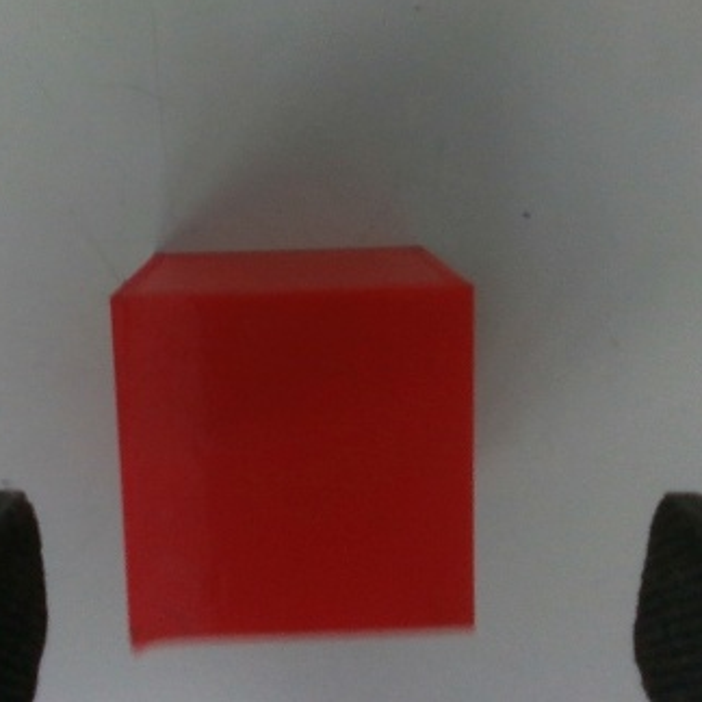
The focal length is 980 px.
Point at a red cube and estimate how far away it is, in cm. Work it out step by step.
Position in the image: (297, 443)
Edge pixels: (120, 453), (473, 432)
Size in the image = √((473 − 120)² + (453 − 432)²) = 354 px
Real size ≈ 4.7 cm
Depth = focal length × real size ÷ size in the image = 980 × 4.7 ÷ 354 = 13.0 cm
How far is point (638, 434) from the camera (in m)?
0.18
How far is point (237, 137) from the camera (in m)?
0.17
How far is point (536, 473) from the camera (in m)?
0.18
